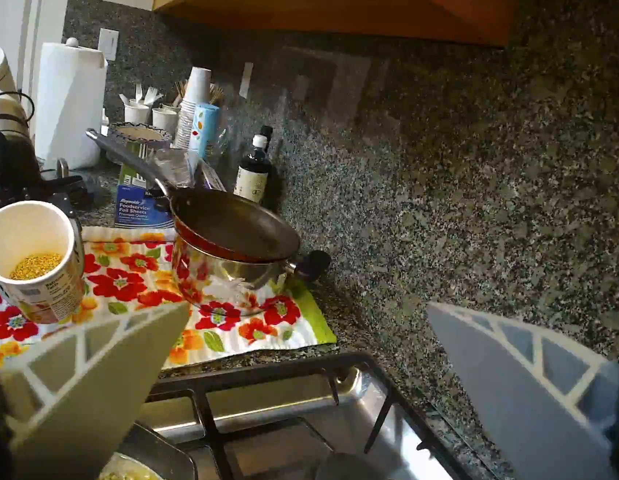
[INFO] the steel pot @ <227, 273> range from camera (cm): 49.2
[INFO] greater camera distance (the surface at <226, 35>, the surface at <315, 177>): surface at <226, 35>
[INFO] the surface at <522, 352> depth from viewpoint (cm): 7.2
[INFO] camera range to the surface at <155, 64> (cm): 131.1
[INFO] the surface at <552, 217> camera distance (cm): 34.6
